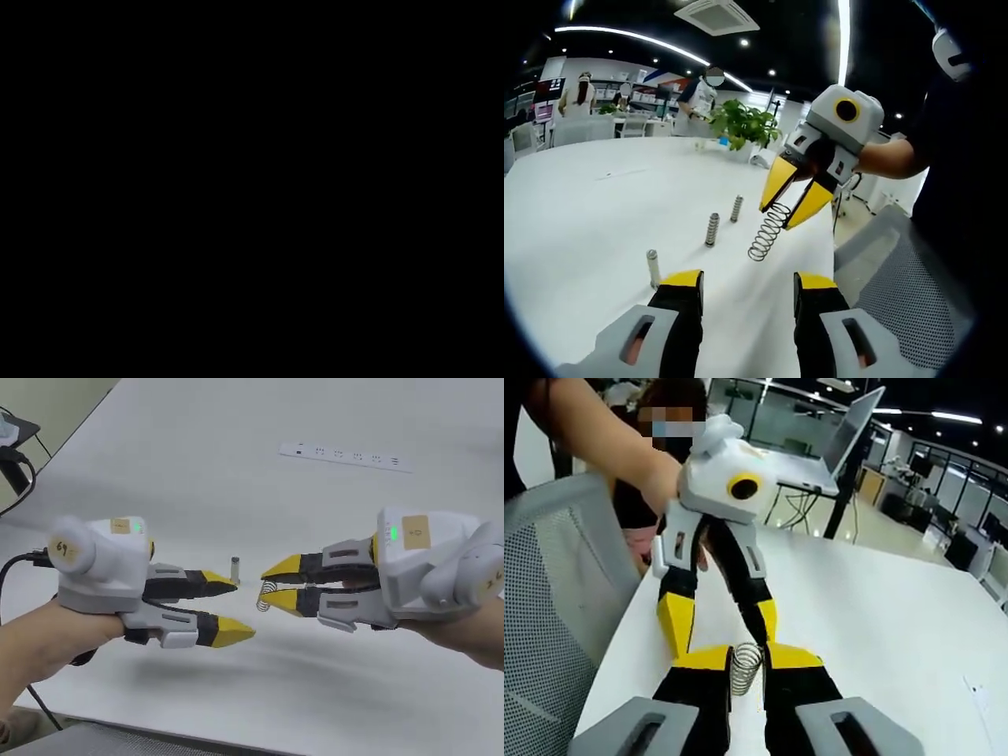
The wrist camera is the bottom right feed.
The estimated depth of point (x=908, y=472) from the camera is 4030 millimetres.
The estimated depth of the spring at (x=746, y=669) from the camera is 119 millimetres.
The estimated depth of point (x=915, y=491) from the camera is 4041 millimetres.
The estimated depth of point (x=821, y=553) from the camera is 542 millimetres.
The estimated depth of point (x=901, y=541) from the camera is 3331 millimetres.
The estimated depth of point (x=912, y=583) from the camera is 533 millimetres.
